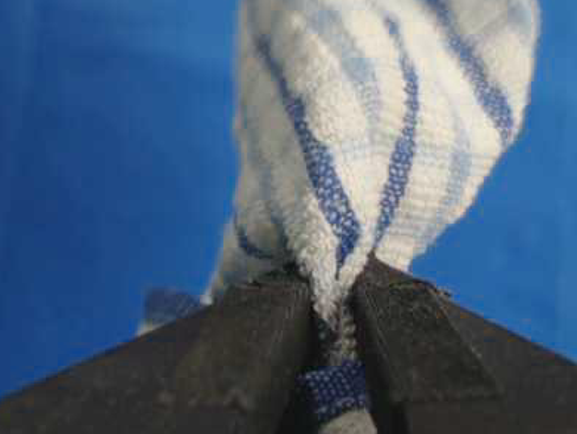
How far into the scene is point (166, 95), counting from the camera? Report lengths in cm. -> 48.0 cm
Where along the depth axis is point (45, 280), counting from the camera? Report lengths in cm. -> 45.5 cm
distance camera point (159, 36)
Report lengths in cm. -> 49.0 cm
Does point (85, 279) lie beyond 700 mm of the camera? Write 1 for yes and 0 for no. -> 0
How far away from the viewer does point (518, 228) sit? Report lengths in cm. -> 45.3 cm
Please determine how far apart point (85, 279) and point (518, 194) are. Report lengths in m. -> 0.214 m
